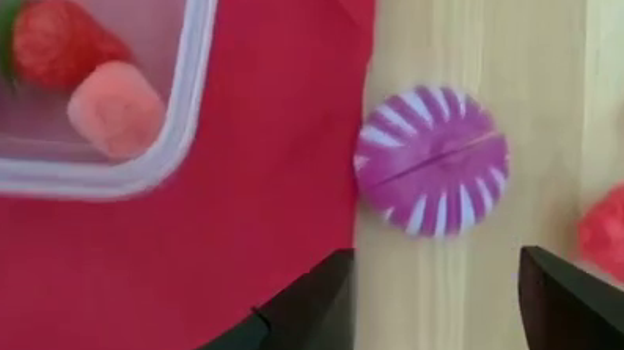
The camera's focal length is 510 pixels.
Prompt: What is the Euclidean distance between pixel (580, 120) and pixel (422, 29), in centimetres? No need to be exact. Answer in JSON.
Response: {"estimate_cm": 8}

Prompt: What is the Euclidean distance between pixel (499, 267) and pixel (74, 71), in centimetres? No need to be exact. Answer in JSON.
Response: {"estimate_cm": 17}

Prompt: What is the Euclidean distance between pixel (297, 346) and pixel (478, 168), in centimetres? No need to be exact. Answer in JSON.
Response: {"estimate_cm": 12}

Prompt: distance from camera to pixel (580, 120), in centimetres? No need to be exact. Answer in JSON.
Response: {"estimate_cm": 21}

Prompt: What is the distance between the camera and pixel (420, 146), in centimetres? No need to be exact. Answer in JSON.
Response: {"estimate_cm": 17}

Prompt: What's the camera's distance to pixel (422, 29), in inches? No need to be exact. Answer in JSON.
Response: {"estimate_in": 8}

